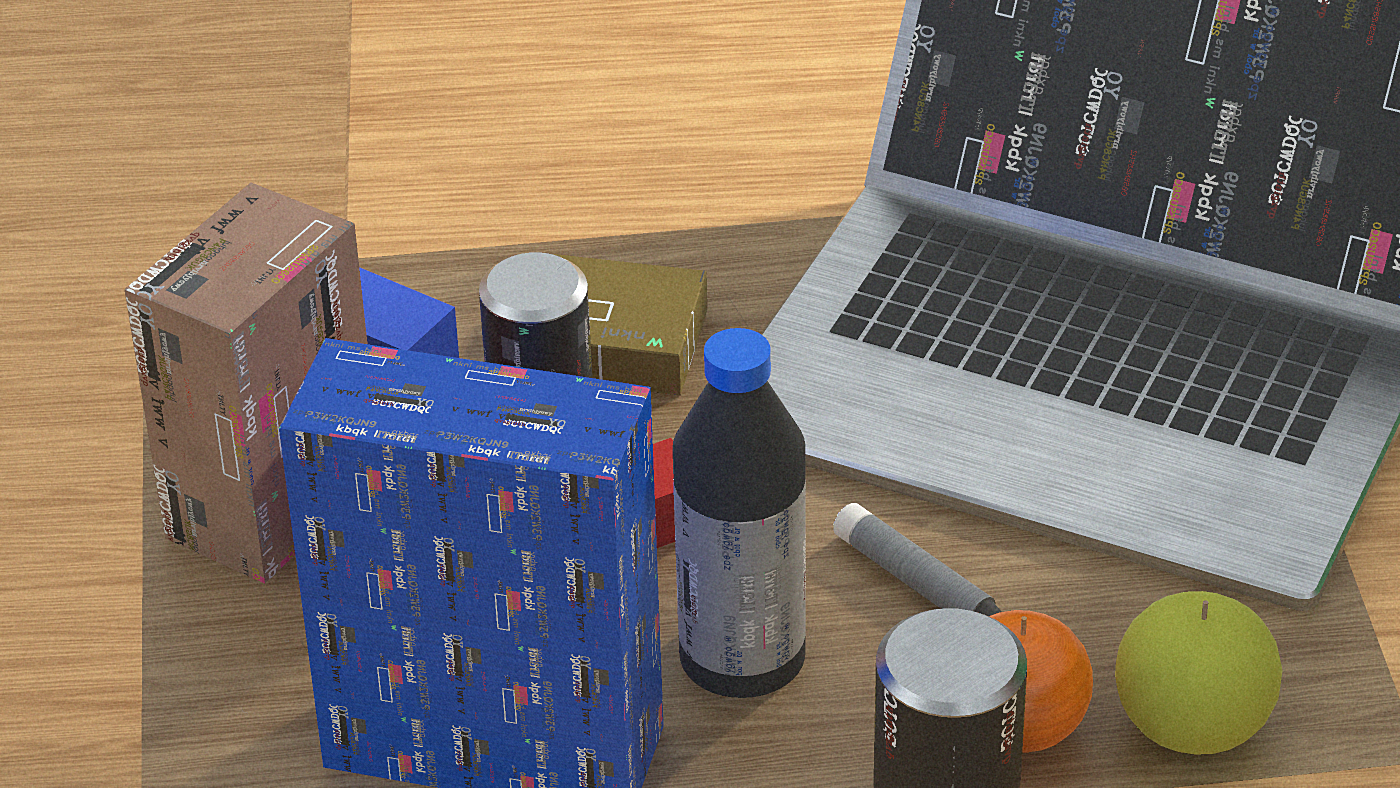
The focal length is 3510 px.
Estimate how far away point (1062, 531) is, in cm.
175.4
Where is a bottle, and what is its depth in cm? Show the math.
Location: (740, 526)
Endpoints: (674, 514), (805, 511)
Size in pixels = √((805 - 674)² + (514 - 511)²) = 131 px
Actual size ≈ 6.1 cm
Depth = focal length × actual size / size in pixels = 3510 × 6.1 / 131 = 163.4 cm
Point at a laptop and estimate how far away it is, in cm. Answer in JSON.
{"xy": [1121, 281], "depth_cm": 189.5}
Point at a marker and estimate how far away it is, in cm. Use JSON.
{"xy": [910, 562], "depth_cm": 172.6}
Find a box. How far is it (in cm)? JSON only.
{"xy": [238, 366], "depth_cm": 165.8}
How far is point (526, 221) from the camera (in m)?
1.967
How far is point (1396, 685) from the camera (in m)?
1.680
